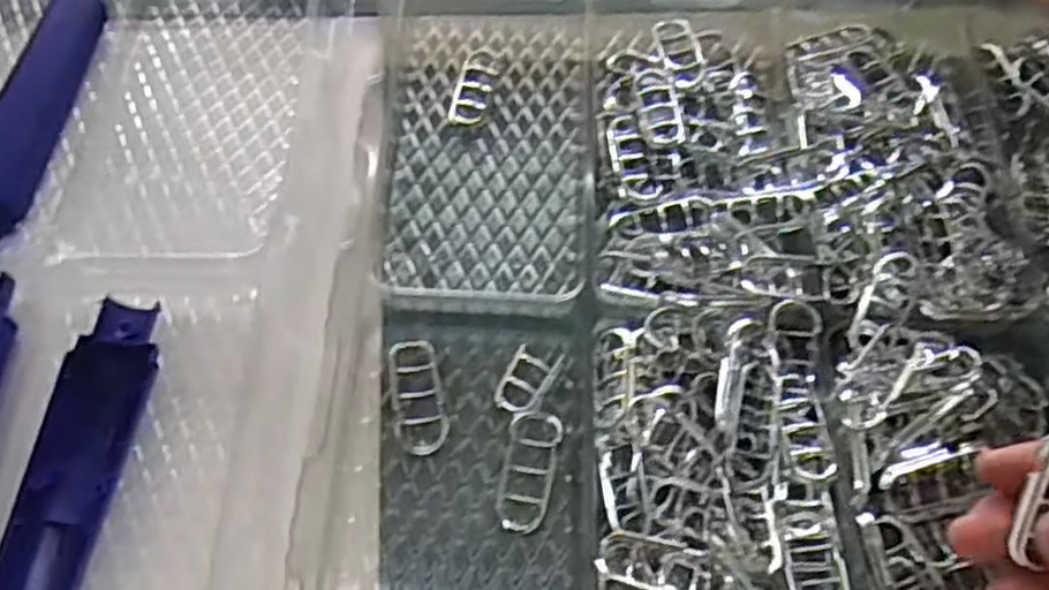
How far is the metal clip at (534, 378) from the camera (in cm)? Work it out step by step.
Edges: (558, 350), (523, 412)
Real size ≈ 3.2 cm
Apparent size = √((558 − 523)² + (412 − 350)²) = 71 px
Focal length ≈ 860 px
Depth = focal length × real size / apparent size = 860 × 3.2 / 71 = 38.8 cm
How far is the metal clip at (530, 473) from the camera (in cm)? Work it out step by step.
Edges: (540, 411), (518, 533)
Real size ≈ 5.3 cm
Apparent size = √((540 − 518)² + (533 − 411)²) = 124 px
Depth = focal length × real size / apparent size = 860 × 5.3 / 124 = 36.8 cm
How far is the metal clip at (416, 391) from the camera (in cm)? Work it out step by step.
Edges: (409, 340), (427, 456)
Real size ≈ 5.2 cm
Apparent size = √((427 − 409)² + (456 − 340)²) = 117 px
Depth = focal length × real size / apparent size = 860 × 5.2 / 117 = 38.2 cm
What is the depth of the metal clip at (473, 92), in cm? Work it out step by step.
Edges: (486, 50), (463, 126)
Real size ≈ 4.5 cm
Apparent size = √((486 − 463)² + (126 − 50)²) = 79 px
Depth = focal length × real size / apparent size = 860 × 4.5 / 79 = 49.0 cm
